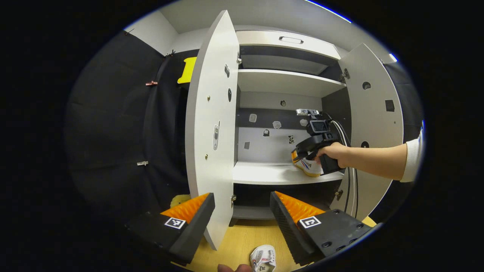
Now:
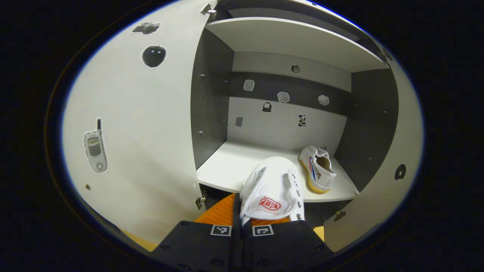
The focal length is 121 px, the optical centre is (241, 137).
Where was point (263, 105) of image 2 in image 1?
[263, 132]
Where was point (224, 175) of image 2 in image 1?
[249, 176]
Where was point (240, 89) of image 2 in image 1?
[247, 121]
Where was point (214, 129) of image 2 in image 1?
[234, 148]
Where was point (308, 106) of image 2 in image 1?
[294, 129]
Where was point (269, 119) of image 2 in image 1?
[268, 141]
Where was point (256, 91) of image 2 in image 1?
[258, 122]
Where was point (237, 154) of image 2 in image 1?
[250, 166]
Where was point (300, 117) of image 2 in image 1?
[289, 137]
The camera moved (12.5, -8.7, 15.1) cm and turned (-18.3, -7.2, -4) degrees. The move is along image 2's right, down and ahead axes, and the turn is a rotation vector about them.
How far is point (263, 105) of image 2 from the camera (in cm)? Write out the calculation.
Same point in image 1: (263, 132)
Lens distortion: too large to triangulate
Depth: about 42.8 cm
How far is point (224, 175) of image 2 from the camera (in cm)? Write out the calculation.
Same point in image 1: (249, 176)
Lens distortion: too large to triangulate
Depth: about 30.2 cm
